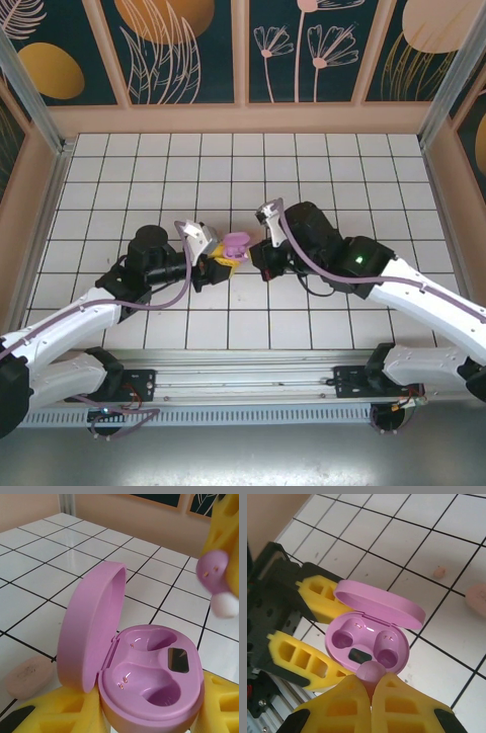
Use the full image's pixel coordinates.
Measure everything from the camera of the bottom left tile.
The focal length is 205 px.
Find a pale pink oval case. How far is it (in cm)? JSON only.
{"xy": [29, 675], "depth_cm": 26.1}
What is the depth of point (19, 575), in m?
0.446
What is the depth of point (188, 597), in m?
0.486
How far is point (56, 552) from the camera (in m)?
0.539
